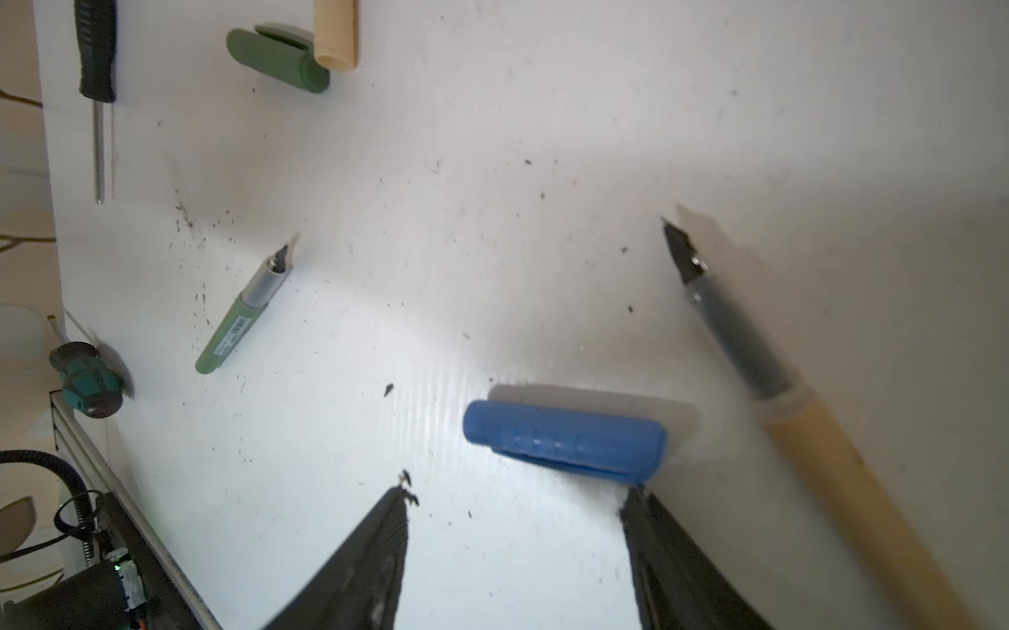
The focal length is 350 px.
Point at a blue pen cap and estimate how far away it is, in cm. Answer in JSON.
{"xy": [597, 444], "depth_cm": 9.2}
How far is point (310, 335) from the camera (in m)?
0.163
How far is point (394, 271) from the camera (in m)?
0.131
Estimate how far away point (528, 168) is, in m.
0.101
